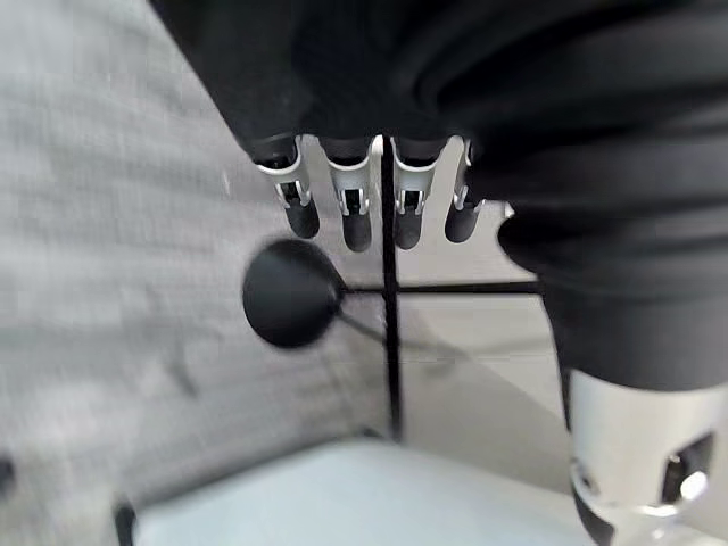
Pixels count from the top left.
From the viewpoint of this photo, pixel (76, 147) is 471 millimeters away.
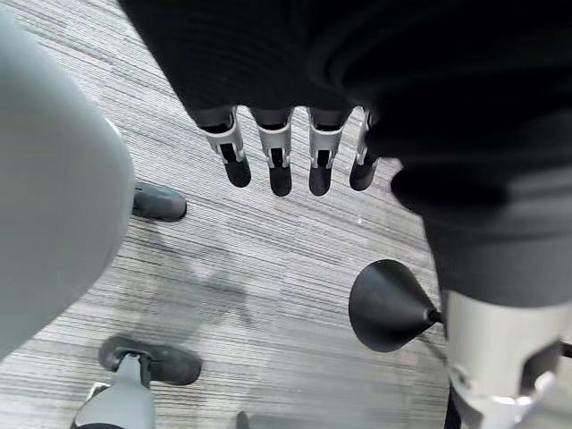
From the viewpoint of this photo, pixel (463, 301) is 74 millimeters away.
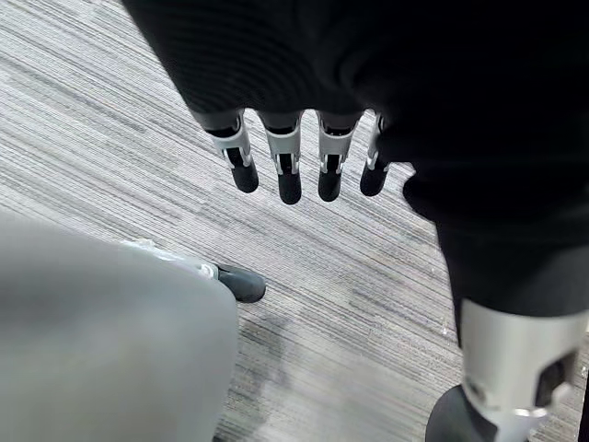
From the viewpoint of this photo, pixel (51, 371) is 112 millimeters away.
